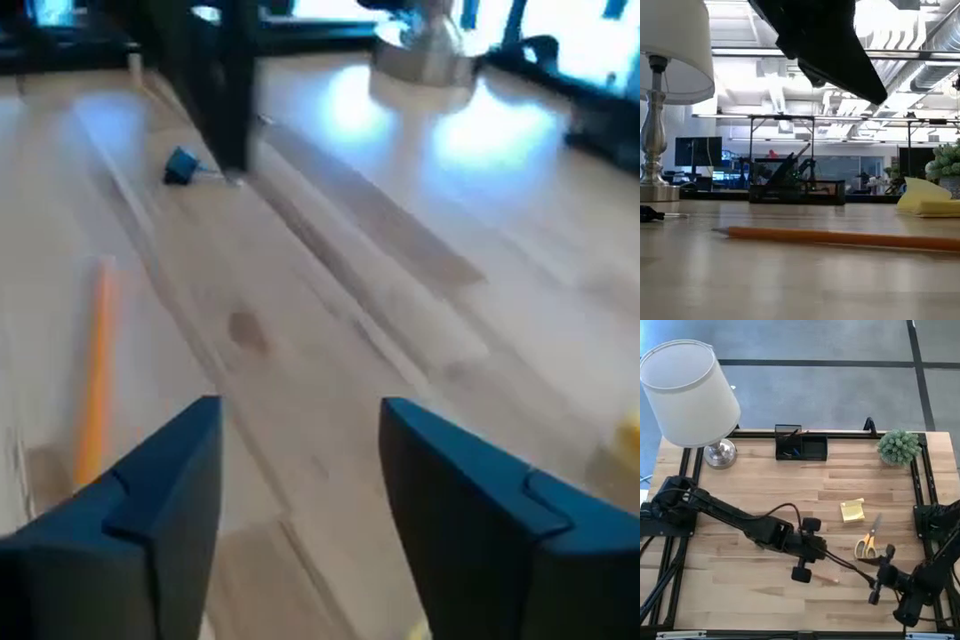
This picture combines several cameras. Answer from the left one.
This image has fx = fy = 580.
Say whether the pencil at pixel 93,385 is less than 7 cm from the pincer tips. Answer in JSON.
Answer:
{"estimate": false}
